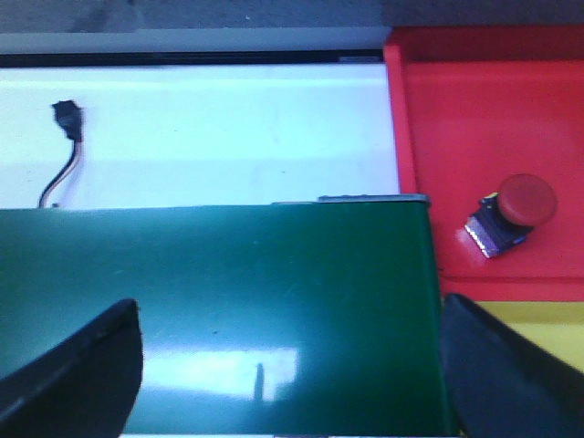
> Estimate the true distance between pixel <78, 48> and pixel <494, 140>.
Options: 79.8cm | 41.0cm | 155.2cm | 21.1cm
41.0cm
> Is pixel <534, 374> more distant from the camera than 13cm?
Options: No | Yes
No
> Please tell me the depth of pixel <494, 140> as seen from the camera.
Options: 21.3cm | 11.0cm | 41.1cm
41.1cm
> Camera-to-pixel <411, 77> range?
Options: 6.3cm | 22.9cm | 12.0cm | 43.8cm
43.8cm
> Depth reading at pixel <478, 328>?
Options: 16.4cm | 9.5cm | 5.5cm
9.5cm
> From this vantage point, how far off is pixel <78, 48>?
Options: 11.8cm | 18.5cm | 45.2cm | 28.9cm
45.2cm
> how far pixel <411, 77> from pixel <215, 176>
Options: 21.2cm | 32.0cm | 48.3cm | 14.1cm
21.2cm
